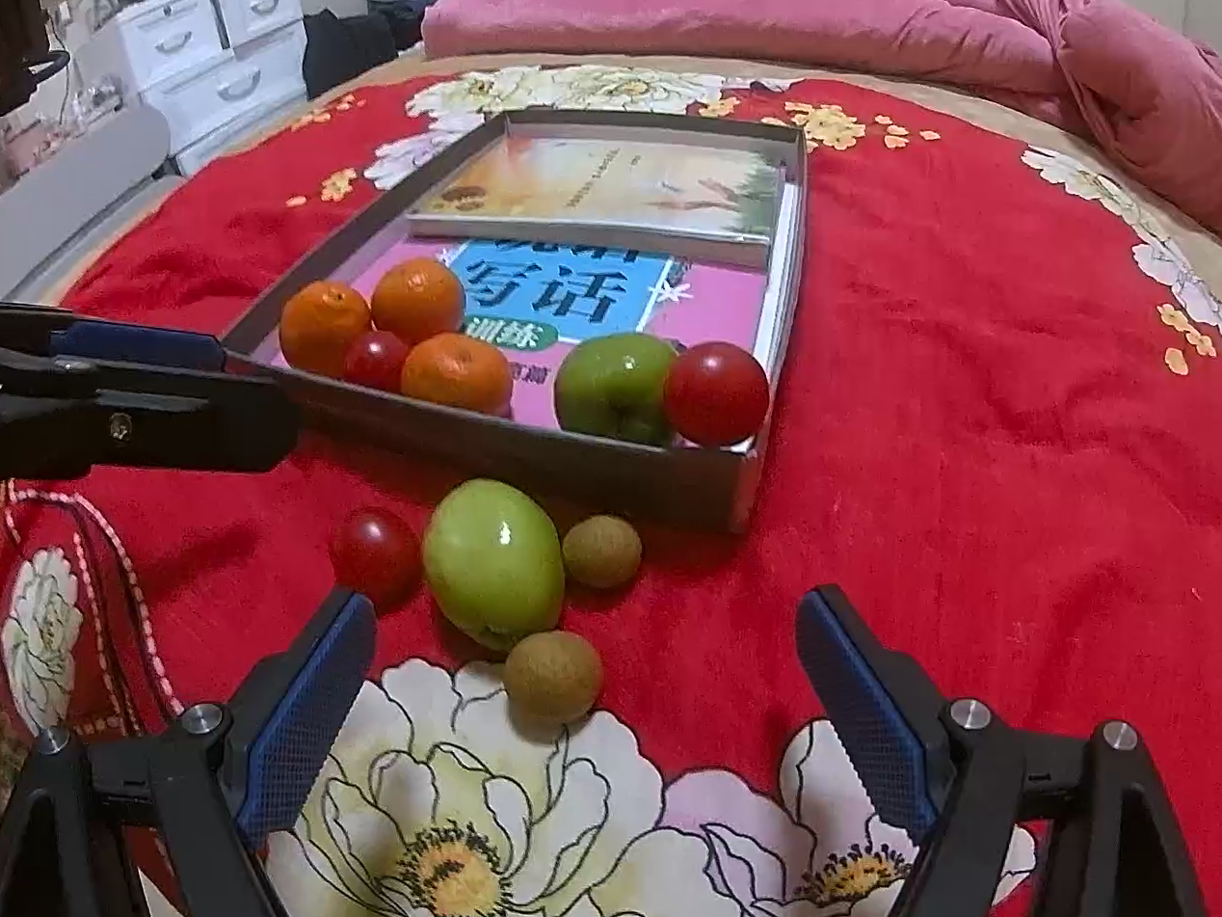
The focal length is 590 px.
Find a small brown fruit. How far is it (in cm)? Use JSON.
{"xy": [550, 671], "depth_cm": 13.9}
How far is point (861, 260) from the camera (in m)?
0.265
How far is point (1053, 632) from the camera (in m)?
0.129
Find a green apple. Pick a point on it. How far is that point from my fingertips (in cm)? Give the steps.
Where the fingertips would meet: at (595, 592), depth ≈ 12.9 cm
Green apple: at (491, 553), depth ≈ 15.4 cm
Ahead = object depth - fingertip depth = 15.4 - 12.9 = 2.5 cm
Right of the fingertips ≈ -2.7 cm
Down from the fingertips ≈ -0.3 cm
Total distance = sqrt(ahead^2 + right^2 + down^2) = sqrt(2.5^2 + (-2.7)^2 + (-0.3)^2) = 3.7 cm
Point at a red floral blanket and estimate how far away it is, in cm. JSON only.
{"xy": [1043, 457], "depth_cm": 17.7}
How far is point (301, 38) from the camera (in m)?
1.239
